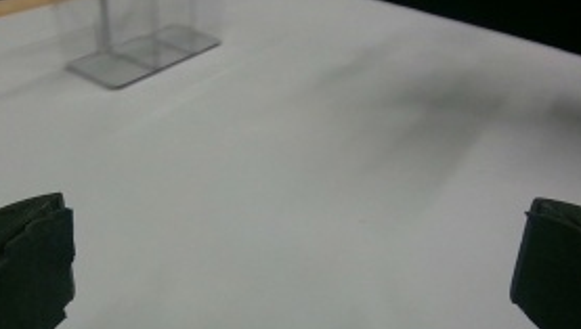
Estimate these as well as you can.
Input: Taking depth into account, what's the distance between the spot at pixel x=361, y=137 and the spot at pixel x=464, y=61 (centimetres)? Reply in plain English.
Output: Going straight from the spot at pixel x=361, y=137 to the spot at pixel x=464, y=61 covers 19.0 centimetres.
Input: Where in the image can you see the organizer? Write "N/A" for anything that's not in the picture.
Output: x=141, y=9
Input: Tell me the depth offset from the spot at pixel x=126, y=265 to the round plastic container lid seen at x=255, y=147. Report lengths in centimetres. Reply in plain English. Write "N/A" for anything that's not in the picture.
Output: N/A
